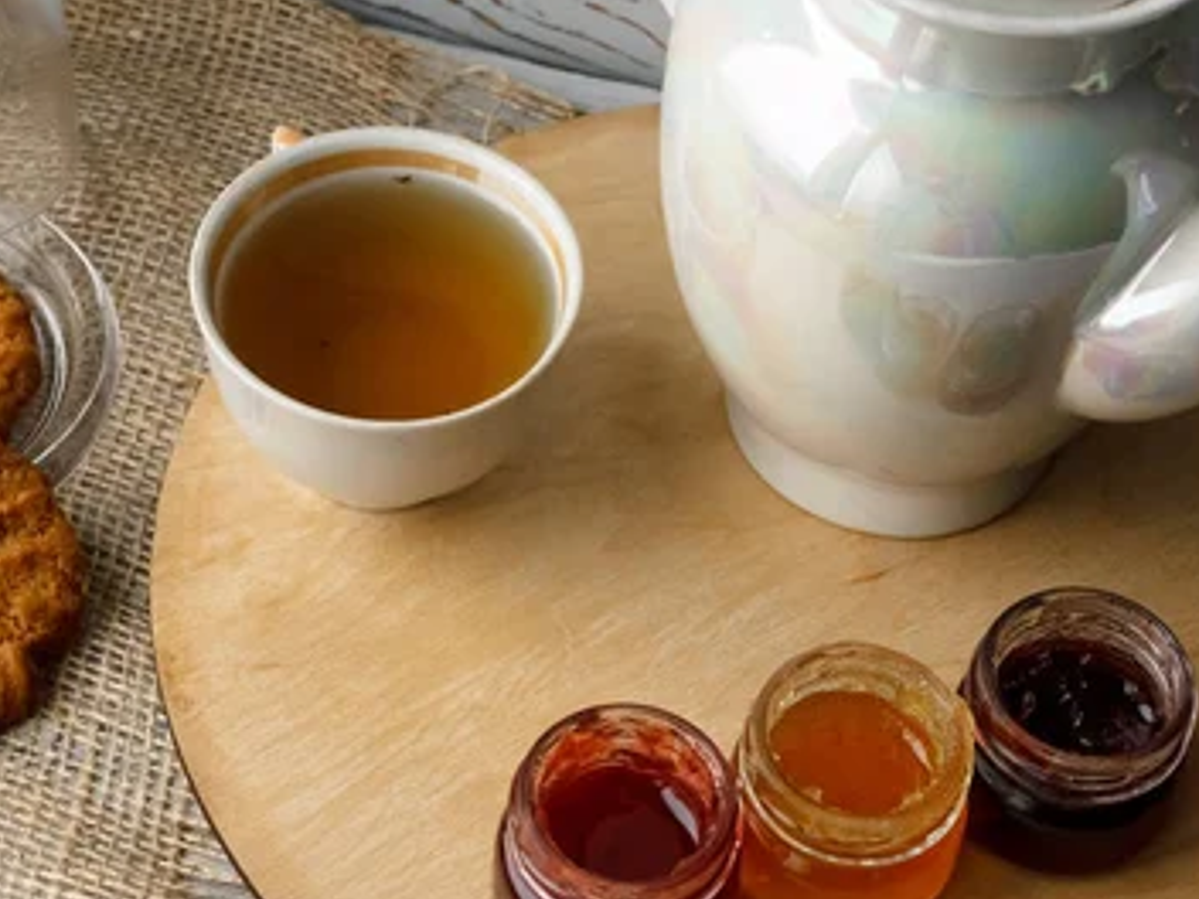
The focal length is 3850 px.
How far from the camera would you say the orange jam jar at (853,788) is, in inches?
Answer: 30.4
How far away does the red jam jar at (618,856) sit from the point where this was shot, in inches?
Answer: 30.2
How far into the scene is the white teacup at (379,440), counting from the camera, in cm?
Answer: 78.6
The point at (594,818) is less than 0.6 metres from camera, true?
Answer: no
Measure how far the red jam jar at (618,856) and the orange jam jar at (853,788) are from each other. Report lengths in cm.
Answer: 4.9
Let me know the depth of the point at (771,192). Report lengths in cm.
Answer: 75.1
